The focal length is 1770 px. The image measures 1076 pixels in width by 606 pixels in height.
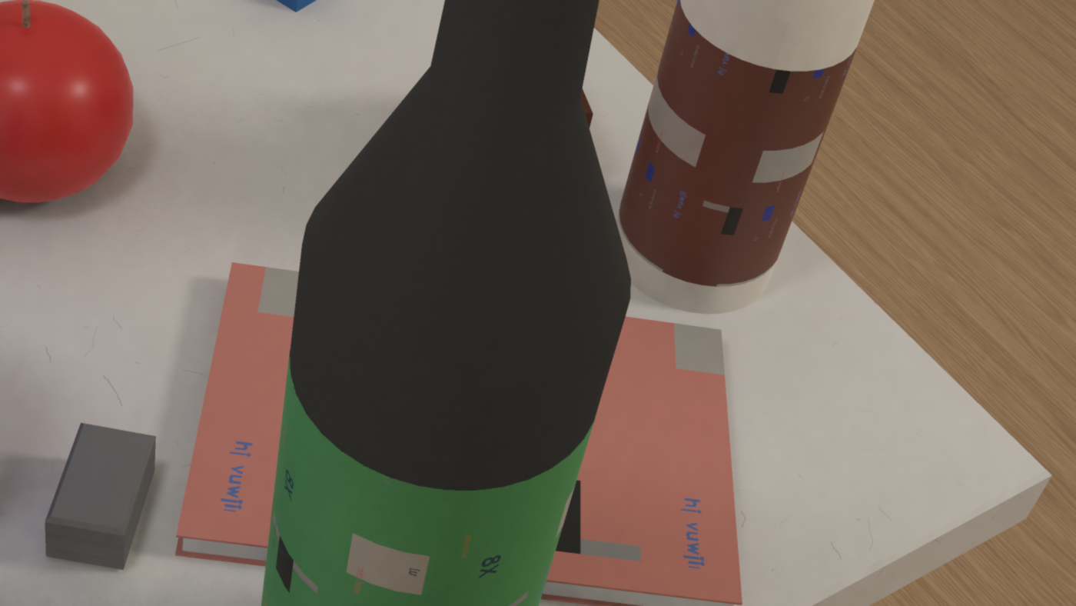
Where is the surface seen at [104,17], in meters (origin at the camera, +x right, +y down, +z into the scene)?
(-0.181, -0.119, 0.740)

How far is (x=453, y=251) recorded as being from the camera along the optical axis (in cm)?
36.7

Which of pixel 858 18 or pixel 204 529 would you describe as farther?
pixel 858 18

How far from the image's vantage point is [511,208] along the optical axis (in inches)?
14.34

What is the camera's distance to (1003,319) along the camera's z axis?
1832 millimetres

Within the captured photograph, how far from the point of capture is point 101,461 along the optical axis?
0.553 meters

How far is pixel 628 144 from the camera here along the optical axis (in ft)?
2.435

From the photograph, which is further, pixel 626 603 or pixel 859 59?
pixel 859 59

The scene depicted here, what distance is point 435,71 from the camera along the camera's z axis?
360 millimetres

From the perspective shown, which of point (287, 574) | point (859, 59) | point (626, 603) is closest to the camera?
point (287, 574)

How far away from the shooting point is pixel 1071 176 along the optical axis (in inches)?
79.75

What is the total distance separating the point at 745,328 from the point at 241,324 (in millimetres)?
192

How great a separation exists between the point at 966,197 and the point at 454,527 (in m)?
1.637

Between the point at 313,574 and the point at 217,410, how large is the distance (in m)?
0.158

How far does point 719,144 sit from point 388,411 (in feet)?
0.864

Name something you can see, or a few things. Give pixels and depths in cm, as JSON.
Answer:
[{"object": "block", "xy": [100, 496], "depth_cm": 54.4}]

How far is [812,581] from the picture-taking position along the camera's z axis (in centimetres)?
59.6

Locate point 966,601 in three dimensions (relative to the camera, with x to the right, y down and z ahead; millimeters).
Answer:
(378, 263, 1561)
